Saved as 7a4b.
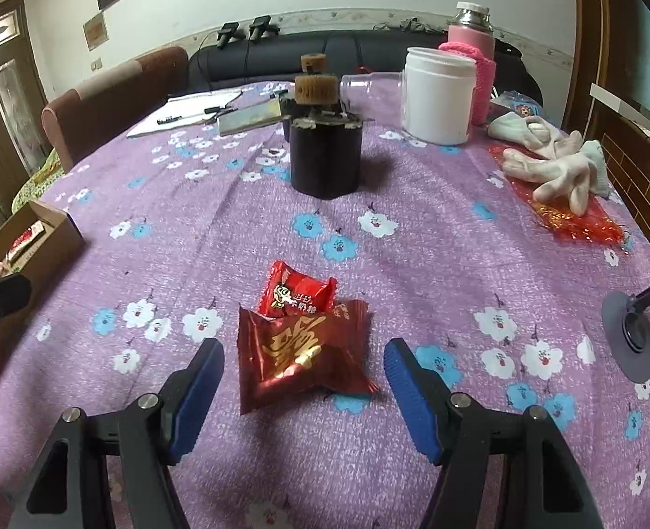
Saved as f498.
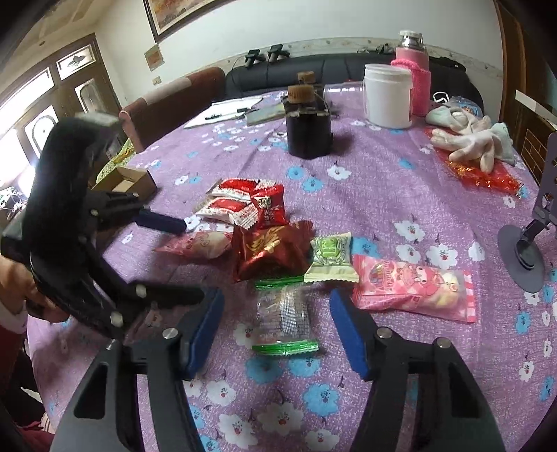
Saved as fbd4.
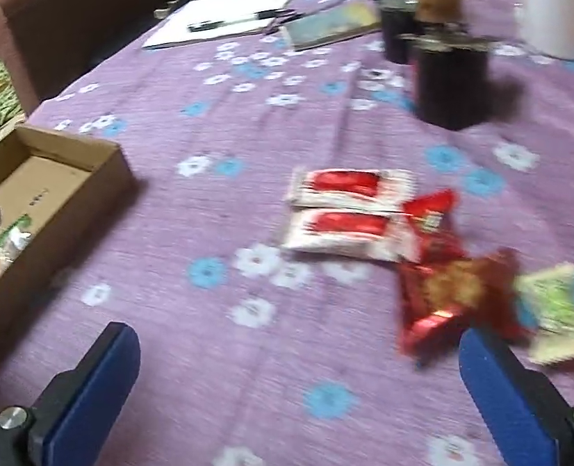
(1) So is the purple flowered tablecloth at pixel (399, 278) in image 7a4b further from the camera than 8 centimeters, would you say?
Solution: Yes.
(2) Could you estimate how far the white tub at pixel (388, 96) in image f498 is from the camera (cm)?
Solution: 24.8
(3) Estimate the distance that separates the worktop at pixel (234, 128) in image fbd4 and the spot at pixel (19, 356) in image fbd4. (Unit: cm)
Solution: 23.4
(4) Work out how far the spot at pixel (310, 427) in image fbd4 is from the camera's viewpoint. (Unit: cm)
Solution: 16.9
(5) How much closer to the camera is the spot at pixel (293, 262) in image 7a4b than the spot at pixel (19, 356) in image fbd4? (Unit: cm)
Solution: 4.4
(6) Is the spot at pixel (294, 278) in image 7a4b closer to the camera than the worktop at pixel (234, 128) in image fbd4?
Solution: Yes.
